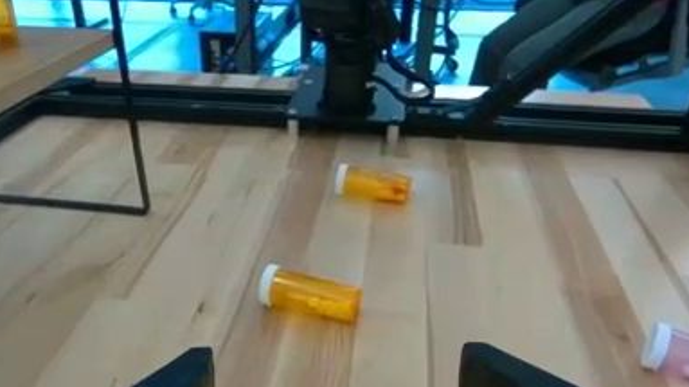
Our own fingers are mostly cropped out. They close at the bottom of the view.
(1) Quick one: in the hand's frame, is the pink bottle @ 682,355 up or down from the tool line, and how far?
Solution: Down 10.0 centimetres
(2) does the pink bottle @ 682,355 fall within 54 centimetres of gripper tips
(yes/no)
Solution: Yes
